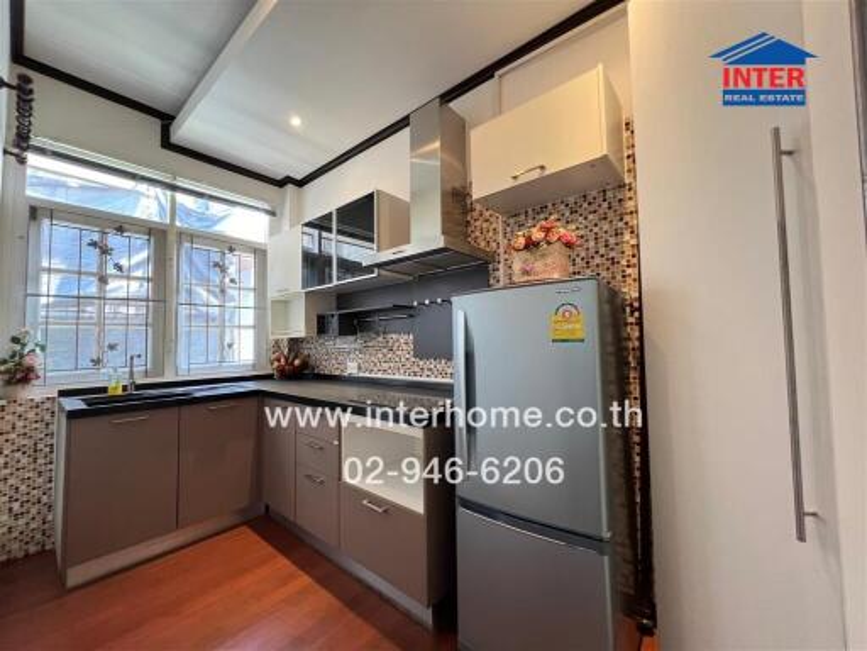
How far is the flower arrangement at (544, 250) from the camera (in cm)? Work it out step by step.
Endpoints: (510, 243), (578, 243)
True size ≈ 28.0 cm
Size in pixels = 578 − 510 = 68 px
Focal length ≈ 370 px
Distance = focal length × true size ÷ size in pixels = 370 × 28.0 ÷ 68 = 152.4 cm
